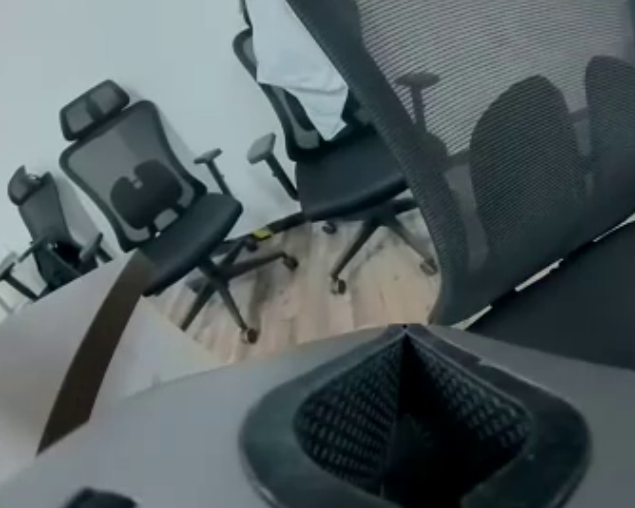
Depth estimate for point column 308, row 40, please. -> That's 0.875 meters.
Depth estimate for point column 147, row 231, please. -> That's 1.389 meters.
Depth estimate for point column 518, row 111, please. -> That's 0.208 meters.
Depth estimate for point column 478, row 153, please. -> That's 0.229 meters.
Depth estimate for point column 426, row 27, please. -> That's 0.184 meters.
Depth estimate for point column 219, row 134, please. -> That's 1.348 meters.
